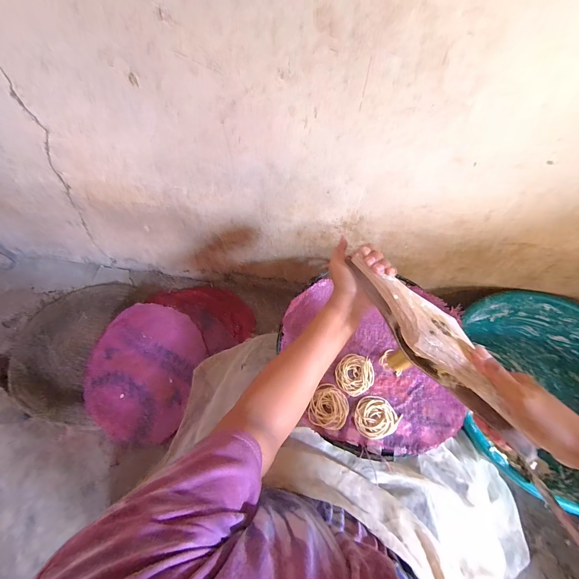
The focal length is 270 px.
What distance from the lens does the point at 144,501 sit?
0.658 ft

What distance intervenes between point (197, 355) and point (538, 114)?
2.739 feet

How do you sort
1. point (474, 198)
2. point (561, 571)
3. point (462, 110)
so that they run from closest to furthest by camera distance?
point (462, 110) → point (474, 198) → point (561, 571)

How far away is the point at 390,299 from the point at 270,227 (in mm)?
355

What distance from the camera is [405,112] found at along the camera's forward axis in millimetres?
375

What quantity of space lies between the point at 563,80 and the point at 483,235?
282mm

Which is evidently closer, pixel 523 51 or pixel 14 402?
pixel 523 51

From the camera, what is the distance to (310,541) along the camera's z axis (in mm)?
251

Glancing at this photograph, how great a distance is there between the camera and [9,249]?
2.990ft

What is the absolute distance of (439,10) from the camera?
0.29m

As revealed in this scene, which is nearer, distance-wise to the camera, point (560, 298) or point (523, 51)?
point (523, 51)

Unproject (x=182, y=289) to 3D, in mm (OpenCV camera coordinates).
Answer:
(-351, 1, 885)

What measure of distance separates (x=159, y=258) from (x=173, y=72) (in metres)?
0.56

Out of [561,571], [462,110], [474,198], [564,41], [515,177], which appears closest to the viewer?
[564,41]

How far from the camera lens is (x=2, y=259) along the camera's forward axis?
94.0cm

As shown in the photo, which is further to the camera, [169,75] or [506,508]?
[506,508]

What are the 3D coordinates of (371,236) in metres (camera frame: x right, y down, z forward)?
(0.184, -0.118, 0.603)

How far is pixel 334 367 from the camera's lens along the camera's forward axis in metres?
0.51

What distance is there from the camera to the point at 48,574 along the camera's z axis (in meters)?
0.15

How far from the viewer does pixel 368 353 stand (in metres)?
0.52

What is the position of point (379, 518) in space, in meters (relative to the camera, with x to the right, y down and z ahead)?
(0.148, 0.375, 0.442)

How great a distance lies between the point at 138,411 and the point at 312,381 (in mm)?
591

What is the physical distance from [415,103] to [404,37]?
0.08 meters
